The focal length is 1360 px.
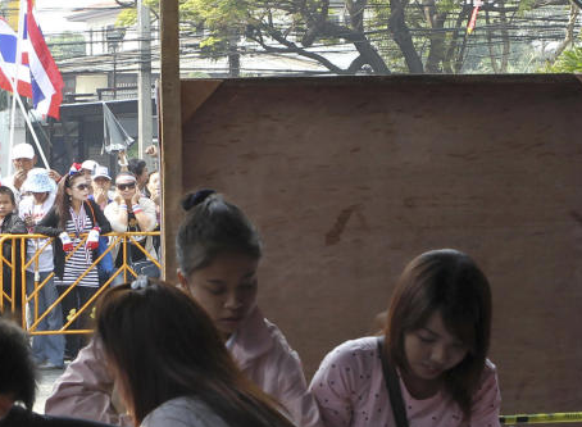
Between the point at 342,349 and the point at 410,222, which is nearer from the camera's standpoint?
the point at 342,349

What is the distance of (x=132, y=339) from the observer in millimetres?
2195

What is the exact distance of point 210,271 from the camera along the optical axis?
3.13 m

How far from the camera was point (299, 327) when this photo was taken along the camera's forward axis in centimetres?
500

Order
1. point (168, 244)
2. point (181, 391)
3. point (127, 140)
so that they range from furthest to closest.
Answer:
point (127, 140), point (168, 244), point (181, 391)

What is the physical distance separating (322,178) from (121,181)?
358 inches

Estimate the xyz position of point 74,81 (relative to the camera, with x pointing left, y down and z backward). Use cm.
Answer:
(655, -401, -4103)

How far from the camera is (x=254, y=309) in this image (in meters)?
3.22

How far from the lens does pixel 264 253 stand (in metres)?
4.93

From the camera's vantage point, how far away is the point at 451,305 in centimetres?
298

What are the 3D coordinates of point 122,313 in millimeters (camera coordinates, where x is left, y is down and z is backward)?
(277, 164, -2213)

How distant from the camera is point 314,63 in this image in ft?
109

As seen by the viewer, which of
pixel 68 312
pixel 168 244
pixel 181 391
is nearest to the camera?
pixel 181 391

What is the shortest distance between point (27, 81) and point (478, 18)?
15.1m

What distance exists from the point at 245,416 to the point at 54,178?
12.7m

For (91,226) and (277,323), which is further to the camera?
(91,226)

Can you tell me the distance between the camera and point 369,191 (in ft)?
16.9

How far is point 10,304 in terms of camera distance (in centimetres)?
1336

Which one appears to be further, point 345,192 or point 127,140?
point 127,140

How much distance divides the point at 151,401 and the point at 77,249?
11.3 meters

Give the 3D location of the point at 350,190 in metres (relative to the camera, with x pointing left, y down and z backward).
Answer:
(-0.22, -0.09, -5.11)

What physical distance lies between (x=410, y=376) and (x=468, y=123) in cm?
227

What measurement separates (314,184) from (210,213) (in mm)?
1919
